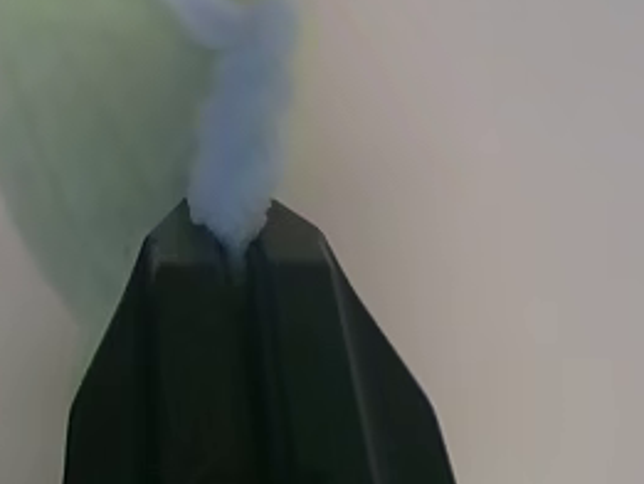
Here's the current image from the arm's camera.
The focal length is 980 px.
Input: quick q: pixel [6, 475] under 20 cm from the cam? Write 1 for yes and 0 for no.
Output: 0
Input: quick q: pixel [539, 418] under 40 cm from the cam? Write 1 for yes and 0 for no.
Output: 1
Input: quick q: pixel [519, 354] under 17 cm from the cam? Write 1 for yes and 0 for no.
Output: 0
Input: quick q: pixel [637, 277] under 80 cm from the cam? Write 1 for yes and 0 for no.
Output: 1
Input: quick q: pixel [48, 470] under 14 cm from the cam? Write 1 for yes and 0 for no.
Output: 0
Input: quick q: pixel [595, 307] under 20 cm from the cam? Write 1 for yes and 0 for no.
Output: 0
